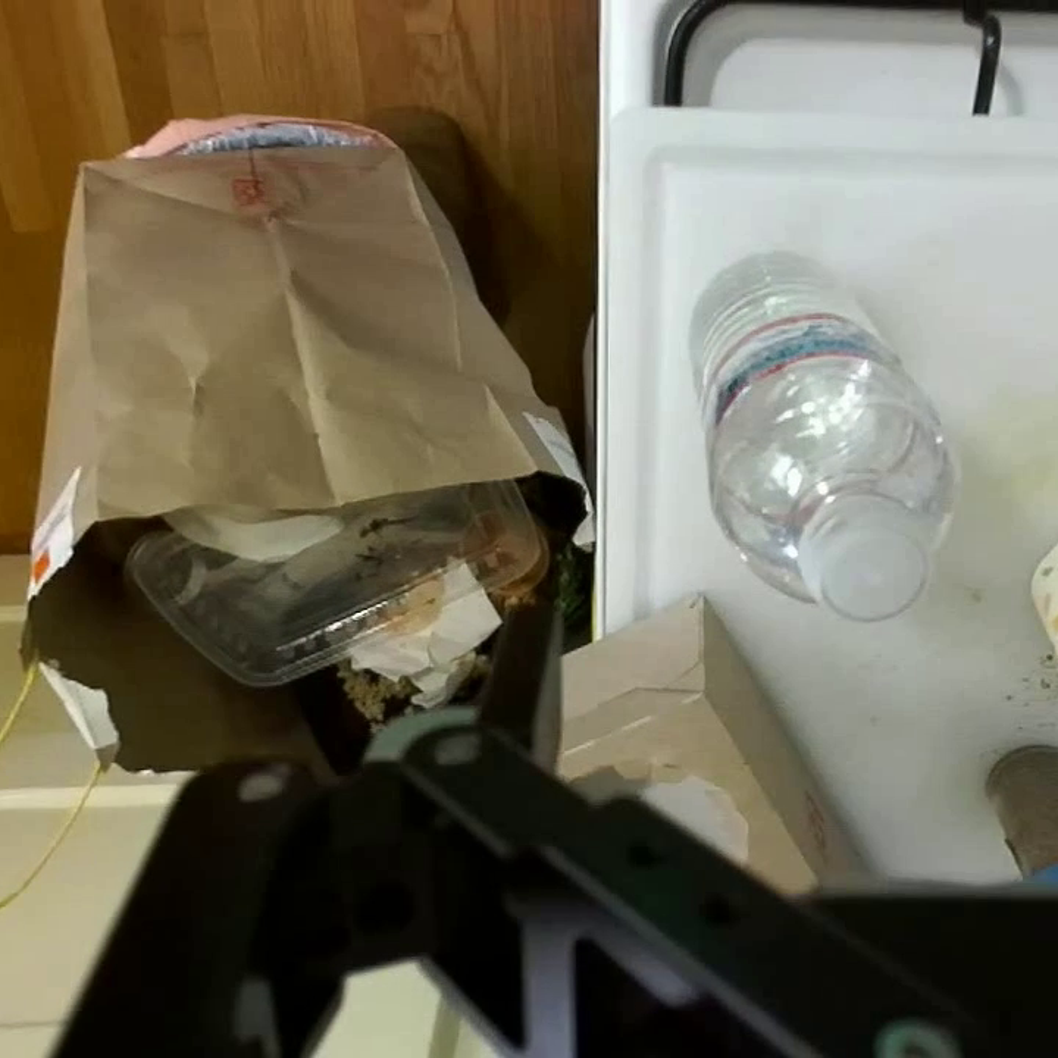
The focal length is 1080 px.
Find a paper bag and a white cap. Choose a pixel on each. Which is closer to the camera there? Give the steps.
Paper bag: at (291, 376), depth ~ 59.2 cm
White cap: at (866, 545), depth ~ 23.3 cm
Comparison: 23.3 < 59.2
Closer to the camera: white cap
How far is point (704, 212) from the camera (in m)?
0.40
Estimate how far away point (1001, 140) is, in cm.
38.3
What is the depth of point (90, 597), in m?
0.61
